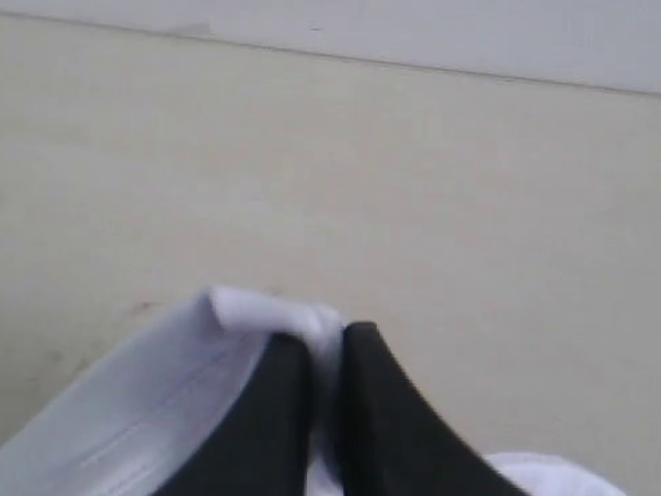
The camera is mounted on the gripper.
farther from camera (the point at [433, 453] vs the point at [401, 223]):
the point at [401, 223]
depth to the point at [400, 178]:
0.256 m
dist the point at [400, 178] to the point at [298, 42]:
0.076 m
the point at [298, 42] vs the point at [52, 376] closest:
the point at [52, 376]
range to the point at [536, 105]:
0.266 m
3D dist the point at [7, 259] to the point at [52, 376]:
0.050 m
